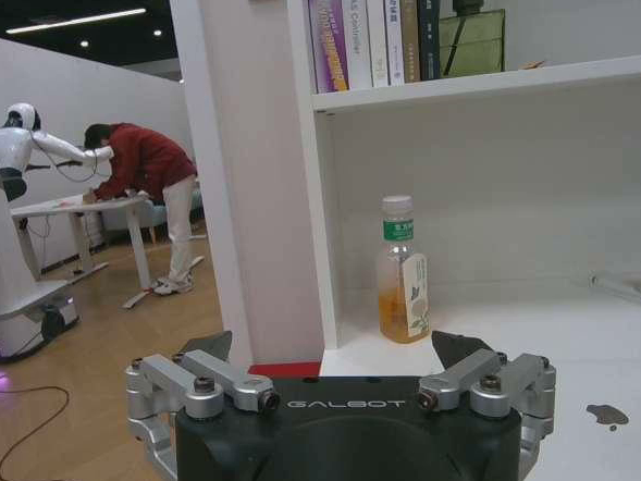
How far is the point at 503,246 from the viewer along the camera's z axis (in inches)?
30.71

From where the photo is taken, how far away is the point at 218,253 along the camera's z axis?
2.784 feet

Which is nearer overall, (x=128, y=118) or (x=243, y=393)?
(x=243, y=393)

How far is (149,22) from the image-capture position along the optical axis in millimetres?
5835

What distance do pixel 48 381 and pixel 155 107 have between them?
16.087ft

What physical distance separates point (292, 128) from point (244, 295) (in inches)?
13.56

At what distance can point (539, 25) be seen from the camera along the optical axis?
2.244ft

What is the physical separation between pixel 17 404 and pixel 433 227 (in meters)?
2.123

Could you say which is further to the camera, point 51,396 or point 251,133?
point 51,396

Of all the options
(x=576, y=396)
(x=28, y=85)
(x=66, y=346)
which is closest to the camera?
(x=576, y=396)

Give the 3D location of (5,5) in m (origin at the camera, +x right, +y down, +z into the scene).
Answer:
(-4.238, -3.163, 5.636)

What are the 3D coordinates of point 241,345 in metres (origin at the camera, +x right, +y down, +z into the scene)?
(-0.167, 0.221, 0.895)

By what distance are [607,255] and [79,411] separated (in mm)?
2019

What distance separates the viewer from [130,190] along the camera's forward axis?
10.221 feet

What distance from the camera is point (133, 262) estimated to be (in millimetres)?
4135

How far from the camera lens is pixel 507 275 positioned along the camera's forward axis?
0.792 metres

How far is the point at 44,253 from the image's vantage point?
4.035 m

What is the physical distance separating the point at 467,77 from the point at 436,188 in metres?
0.287

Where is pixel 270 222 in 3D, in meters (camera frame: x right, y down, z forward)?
(-0.097, -0.035, 0.827)

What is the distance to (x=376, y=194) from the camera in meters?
0.781

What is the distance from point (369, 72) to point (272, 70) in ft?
0.848

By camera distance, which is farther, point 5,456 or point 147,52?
point 147,52

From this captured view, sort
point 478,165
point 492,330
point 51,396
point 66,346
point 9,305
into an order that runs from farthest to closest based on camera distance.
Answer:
point 66,346
point 9,305
point 51,396
point 478,165
point 492,330
